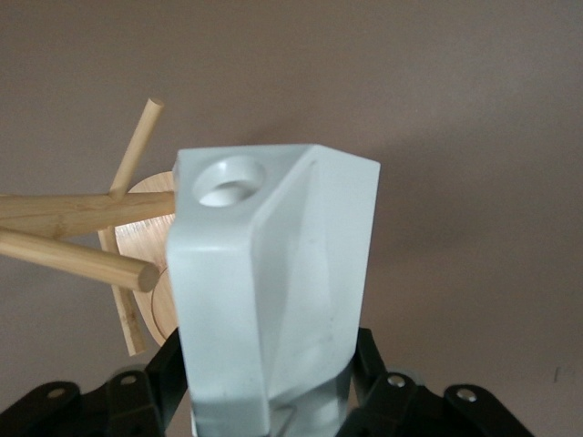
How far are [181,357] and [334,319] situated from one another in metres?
0.062

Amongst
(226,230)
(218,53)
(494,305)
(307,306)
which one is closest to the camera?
(226,230)

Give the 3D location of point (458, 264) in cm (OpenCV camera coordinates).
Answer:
(18.9, 4.8, 40.3)

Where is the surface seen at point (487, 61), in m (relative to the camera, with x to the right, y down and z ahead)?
(0.212, -0.177, 0.384)

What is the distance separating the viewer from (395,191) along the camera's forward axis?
1.289 ft

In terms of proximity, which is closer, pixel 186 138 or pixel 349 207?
pixel 349 207

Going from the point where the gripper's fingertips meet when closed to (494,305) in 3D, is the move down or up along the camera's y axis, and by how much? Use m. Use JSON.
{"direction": "down", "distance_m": 0.035}

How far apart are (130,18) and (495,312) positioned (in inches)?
20.41

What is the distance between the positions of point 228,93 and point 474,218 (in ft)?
1.006

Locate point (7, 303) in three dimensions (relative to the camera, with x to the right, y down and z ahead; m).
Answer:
(-0.317, 0.090, 0.387)

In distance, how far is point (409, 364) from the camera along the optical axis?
1.351 ft

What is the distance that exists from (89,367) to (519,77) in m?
0.581

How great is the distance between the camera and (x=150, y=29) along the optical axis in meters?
0.367

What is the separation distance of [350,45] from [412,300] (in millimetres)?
292

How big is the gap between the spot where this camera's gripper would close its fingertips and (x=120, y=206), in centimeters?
15.4

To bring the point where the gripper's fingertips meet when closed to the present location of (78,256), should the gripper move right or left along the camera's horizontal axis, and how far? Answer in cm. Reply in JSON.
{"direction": "left", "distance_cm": 5.9}

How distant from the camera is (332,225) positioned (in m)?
0.119

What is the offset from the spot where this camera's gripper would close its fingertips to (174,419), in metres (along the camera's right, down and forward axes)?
(-0.129, 0.167, 0.243)

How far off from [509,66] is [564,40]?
65mm

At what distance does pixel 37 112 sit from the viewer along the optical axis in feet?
1.215

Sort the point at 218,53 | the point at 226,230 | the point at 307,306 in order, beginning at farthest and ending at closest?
the point at 218,53 → the point at 307,306 → the point at 226,230

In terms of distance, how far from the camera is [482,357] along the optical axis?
1.360 ft

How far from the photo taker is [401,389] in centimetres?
10.7

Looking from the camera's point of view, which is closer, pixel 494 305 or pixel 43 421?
pixel 43 421

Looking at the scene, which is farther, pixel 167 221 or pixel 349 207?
pixel 167 221

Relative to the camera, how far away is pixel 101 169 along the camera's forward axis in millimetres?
379

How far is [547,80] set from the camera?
38.8 centimetres
